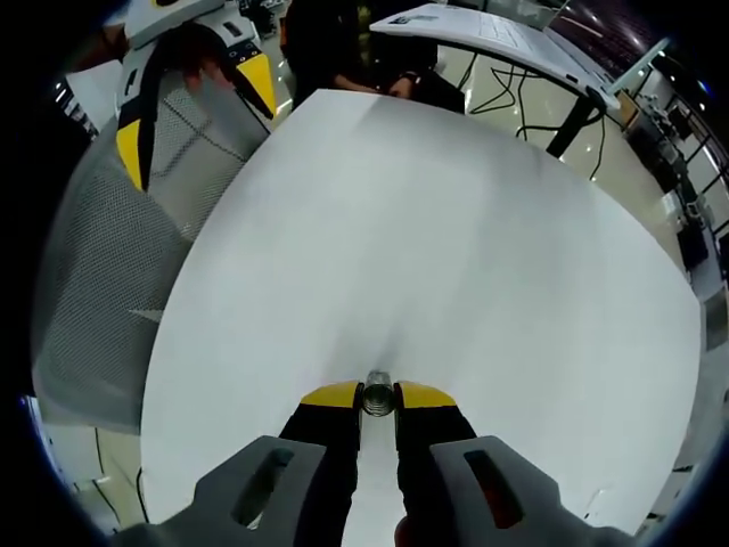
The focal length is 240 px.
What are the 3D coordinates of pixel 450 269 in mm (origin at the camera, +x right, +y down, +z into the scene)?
(64, -8, 195)

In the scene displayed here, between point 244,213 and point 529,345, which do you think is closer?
point 529,345

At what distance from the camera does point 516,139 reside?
257 mm

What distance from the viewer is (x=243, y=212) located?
0.215 meters

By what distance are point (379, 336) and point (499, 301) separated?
0.348ft

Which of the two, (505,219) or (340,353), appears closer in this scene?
(340,353)

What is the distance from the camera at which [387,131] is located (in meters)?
0.250

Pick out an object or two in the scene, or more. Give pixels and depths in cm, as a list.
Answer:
- bare white worktop (456, 228): 20.8 cm
- spring (378, 394): 10.8 cm

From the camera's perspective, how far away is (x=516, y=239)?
205 mm

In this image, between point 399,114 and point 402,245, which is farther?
point 399,114

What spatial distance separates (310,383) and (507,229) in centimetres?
22.4

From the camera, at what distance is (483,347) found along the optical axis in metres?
0.175

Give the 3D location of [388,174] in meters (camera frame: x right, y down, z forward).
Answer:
(0.015, -0.104, 0.227)

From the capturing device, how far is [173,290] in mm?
189

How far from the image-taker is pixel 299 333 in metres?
0.179

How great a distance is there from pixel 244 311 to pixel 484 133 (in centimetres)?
34.8

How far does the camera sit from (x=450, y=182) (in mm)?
225

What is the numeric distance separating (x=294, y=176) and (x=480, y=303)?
0.218 meters
